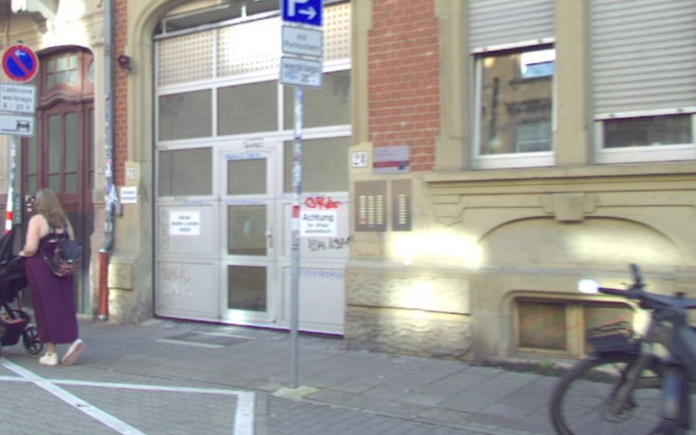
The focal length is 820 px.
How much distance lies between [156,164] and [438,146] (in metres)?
3.82

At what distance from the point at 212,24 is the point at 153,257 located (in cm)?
289

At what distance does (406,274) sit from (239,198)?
7.74ft

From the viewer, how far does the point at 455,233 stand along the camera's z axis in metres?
7.92

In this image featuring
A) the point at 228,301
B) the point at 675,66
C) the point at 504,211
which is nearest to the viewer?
the point at 675,66

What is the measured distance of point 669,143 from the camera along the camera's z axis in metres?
7.31

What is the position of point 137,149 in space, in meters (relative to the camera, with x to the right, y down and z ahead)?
(-2.61, -0.81, 9.96)

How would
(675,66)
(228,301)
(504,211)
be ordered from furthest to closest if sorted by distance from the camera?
(228,301) → (504,211) → (675,66)

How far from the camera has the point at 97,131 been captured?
10.2m

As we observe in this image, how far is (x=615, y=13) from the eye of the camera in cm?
745

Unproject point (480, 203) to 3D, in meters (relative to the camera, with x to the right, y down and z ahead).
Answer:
(1.14, -0.12, 7.78)

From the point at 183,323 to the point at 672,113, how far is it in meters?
5.55

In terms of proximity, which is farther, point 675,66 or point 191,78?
point 191,78

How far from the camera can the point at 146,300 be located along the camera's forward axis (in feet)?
32.9

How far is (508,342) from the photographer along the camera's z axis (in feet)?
24.9

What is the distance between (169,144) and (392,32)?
3.25 m

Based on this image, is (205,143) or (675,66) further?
(205,143)

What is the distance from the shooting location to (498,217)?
7.74 meters

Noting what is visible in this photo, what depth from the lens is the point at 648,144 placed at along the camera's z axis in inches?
291

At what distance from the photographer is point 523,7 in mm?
7833

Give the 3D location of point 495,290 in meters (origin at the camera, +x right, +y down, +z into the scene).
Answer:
(1.24, 0.61, 7.63)

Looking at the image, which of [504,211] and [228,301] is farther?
[228,301]

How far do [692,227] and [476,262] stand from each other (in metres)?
1.70
